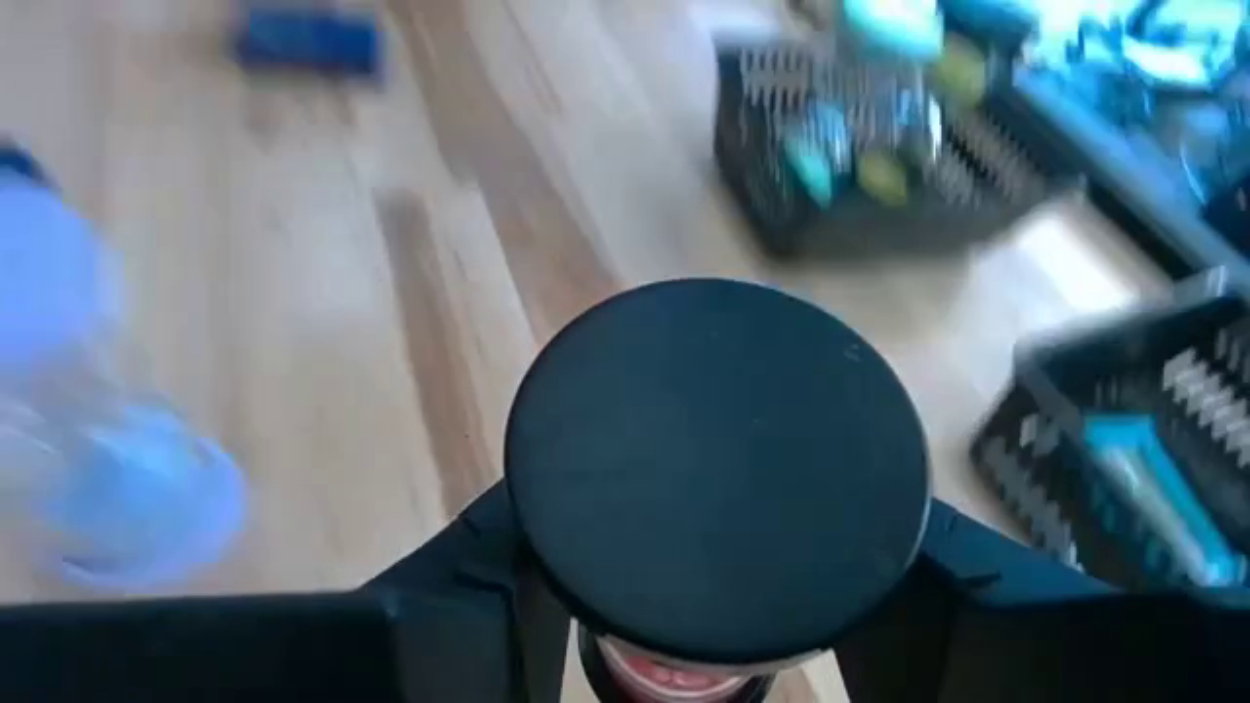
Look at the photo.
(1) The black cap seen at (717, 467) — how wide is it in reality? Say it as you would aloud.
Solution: five centimetres
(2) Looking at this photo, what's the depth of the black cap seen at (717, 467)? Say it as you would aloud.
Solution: seven centimetres
